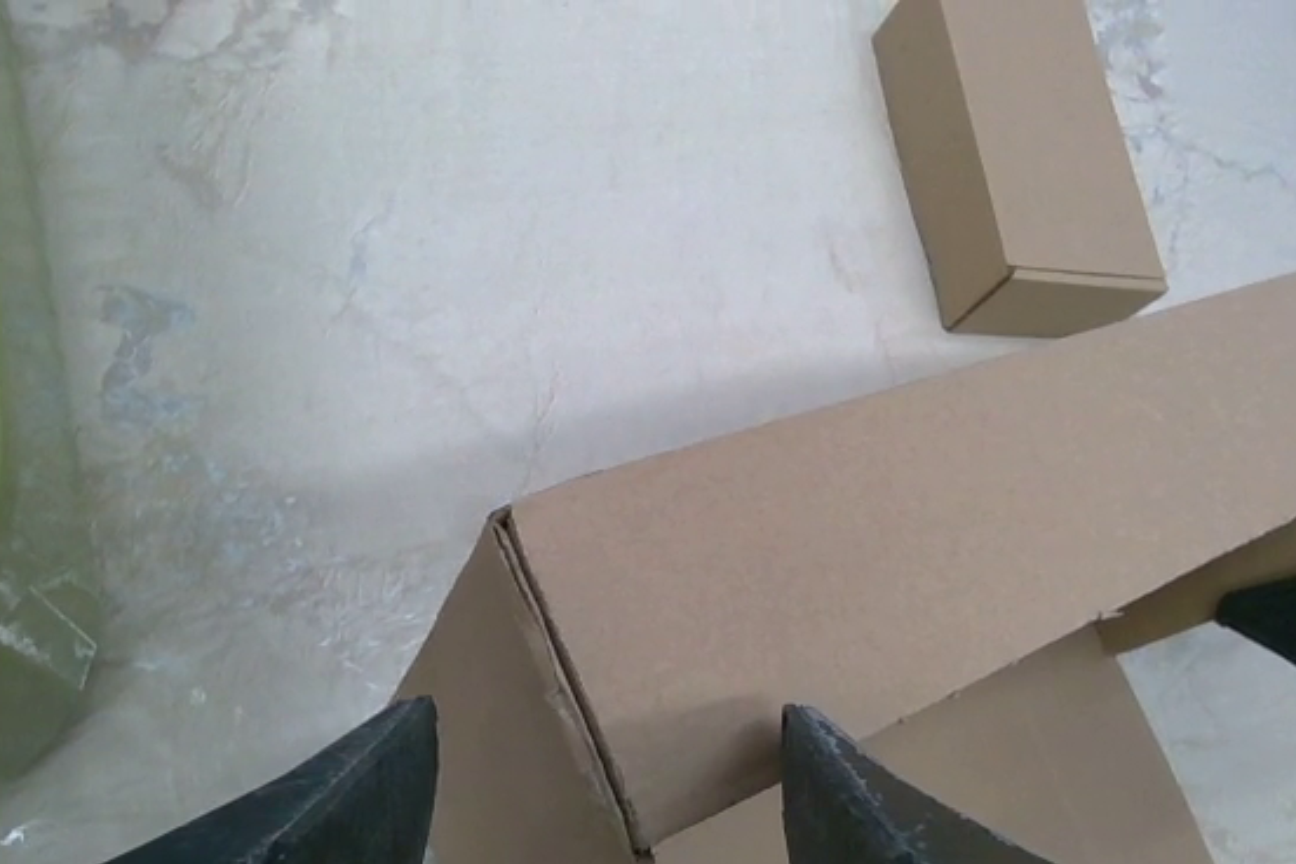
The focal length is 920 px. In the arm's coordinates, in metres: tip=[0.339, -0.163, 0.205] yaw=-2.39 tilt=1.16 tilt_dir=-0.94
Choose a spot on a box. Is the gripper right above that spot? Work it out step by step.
Box: pixel (1024, 198)
Going straight down, the gripper lands at: (594, 728)
Error right in the image ≈ 0.227 m
Error up in the image ≈ 0.267 m
Image right, in the arm's axes = (cos(yaw), sin(yaw)) = (cos(-2.39), sin(-2.39)) = (-0.731, -0.683)
Image up, in the arm's axes = (-sin(yaw), cos(yaw)) = (0.683, -0.731)
Move = error right · image right + error up · image up = 0.227 · (-0.731, -0.683) + 0.267 · (0.683, -0.731) = (0.016, -0.350) m
Target = tip + move = (0.339, -0.163) + (0.016, -0.350) = (0.355, -0.513) m
Length of the move = √(0.016² + (-0.350)²) = 0.350 m
Lined up (within 0.02 m)? 0.350 ≥ 0.02, so no
